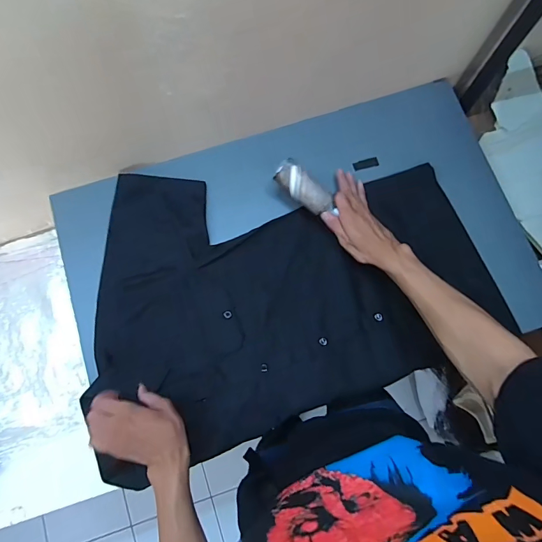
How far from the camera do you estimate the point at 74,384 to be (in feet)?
2.558

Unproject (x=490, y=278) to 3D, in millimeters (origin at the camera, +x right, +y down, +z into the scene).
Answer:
(396, 13, 685)

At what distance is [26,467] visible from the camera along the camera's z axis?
74.8cm

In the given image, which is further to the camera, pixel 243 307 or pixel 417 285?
pixel 243 307

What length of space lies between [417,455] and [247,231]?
0.447m

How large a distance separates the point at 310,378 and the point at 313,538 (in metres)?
0.304

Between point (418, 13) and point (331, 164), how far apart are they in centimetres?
28.1

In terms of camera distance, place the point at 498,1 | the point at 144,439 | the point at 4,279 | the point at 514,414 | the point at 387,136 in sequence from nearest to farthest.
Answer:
the point at 514,414 → the point at 144,439 → the point at 498,1 → the point at 387,136 → the point at 4,279

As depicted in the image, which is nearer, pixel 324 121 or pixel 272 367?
pixel 272 367

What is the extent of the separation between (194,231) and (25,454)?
55.4 centimetres

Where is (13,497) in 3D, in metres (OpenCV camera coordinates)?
(-0.512, 0.448, 0.754)

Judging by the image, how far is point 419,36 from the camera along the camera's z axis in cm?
66.5

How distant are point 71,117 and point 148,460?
62.4 centimetres

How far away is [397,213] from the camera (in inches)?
29.16

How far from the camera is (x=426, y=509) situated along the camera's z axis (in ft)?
1.168

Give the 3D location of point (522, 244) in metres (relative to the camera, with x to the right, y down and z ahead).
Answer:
(0.470, -0.049, 0.710)

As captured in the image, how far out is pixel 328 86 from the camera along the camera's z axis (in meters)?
0.751

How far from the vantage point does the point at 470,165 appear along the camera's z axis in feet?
2.404

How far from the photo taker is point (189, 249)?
2.283ft

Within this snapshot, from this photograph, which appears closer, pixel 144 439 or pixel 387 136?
pixel 144 439

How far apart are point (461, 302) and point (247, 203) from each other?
1.317 feet

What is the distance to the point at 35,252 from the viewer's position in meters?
0.859

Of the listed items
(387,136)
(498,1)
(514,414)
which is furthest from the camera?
(387,136)
